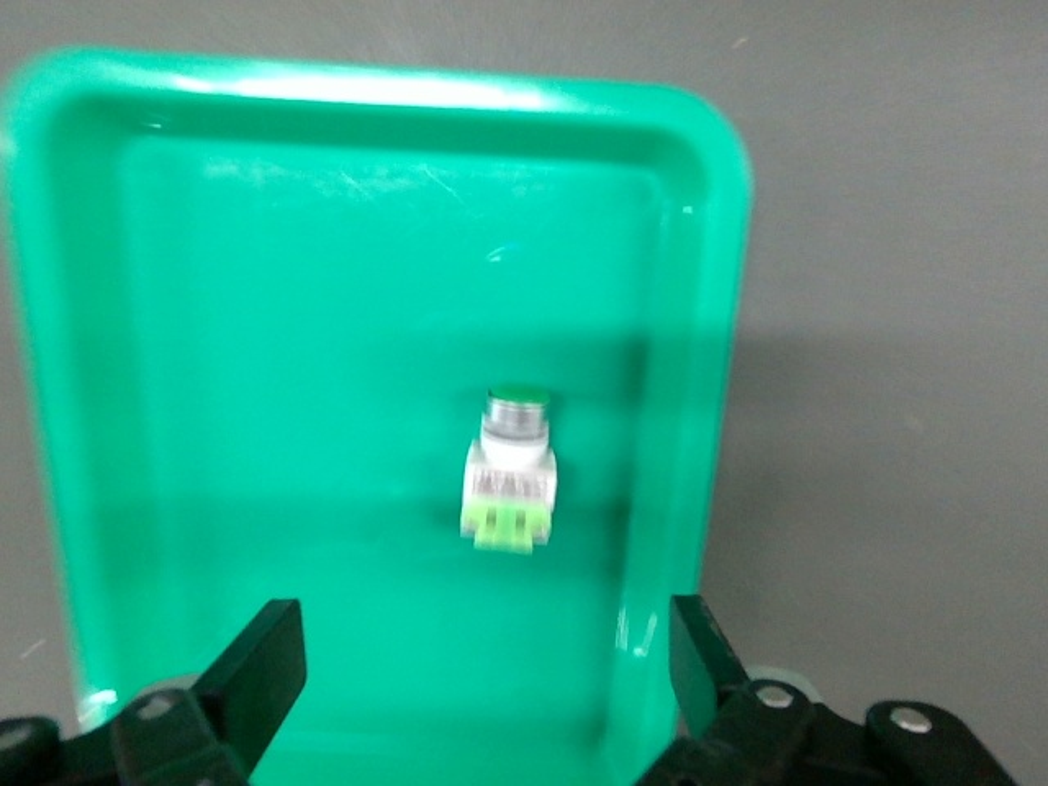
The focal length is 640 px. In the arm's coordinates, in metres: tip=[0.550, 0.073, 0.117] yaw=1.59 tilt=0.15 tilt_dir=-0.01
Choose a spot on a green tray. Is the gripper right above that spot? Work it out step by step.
Green tray: at (285, 266)
Spot straight below the gripper: (504, 500)
Offset right in the picture ≈ -0.088 m
Offset up in the picture ≈ 0.094 m
Picture right, in the arm's axes = (cos(yaw), sin(yaw)) = (cos(1.59), sin(1.59)) = (-0.019, 1.000)
Picture up, in the arm's axes = (-sin(yaw), cos(yaw)) = (-1.000, -0.019)
Move = offset right × picture right + offset up × picture up = -0.088 × (-0.019, 1.000) + 0.094 × (-1.000, -0.019) = (-0.092, -0.090) m
Goal = tip + move = (0.550, 0.073) + (-0.092, -0.090) = (0.458, -0.017) m
Length of the move = √((-0.092)² + (-0.090)²) = 0.129 m
Lined up (within 0.02 m)? 0.129 ≥ 0.02, so no
